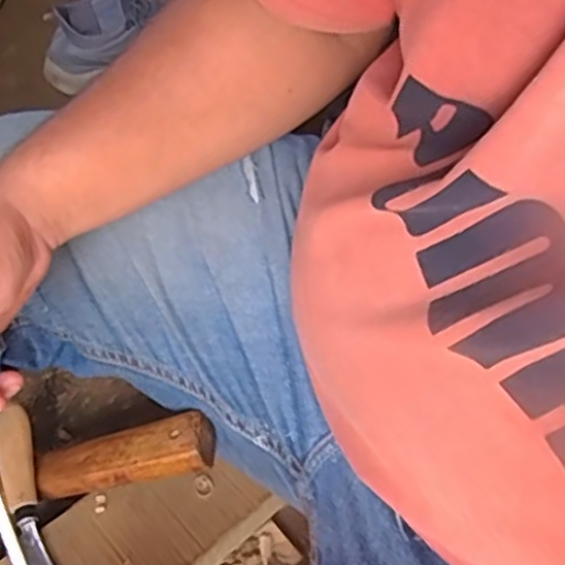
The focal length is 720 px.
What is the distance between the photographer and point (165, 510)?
530 millimetres

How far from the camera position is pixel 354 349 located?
352 mm

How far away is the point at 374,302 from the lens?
34.1 cm

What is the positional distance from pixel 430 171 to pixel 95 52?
0.75 meters

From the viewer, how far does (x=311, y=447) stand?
0.46 m

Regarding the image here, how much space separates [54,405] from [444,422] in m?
0.46

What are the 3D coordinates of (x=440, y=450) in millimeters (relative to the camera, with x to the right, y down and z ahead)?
(62, 71, 326)

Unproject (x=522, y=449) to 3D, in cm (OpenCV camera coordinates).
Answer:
(8.6, 6.3, 30.1)

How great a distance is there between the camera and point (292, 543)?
63.0 cm

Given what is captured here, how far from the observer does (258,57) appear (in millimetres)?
415

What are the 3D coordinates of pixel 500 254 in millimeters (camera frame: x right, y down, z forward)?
(79, -11, 301)

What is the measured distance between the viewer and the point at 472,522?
322mm

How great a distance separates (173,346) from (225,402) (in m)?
0.05

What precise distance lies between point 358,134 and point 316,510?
8.87 inches

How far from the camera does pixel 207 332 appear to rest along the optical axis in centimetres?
50.1

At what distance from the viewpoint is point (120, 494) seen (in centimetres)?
53.1
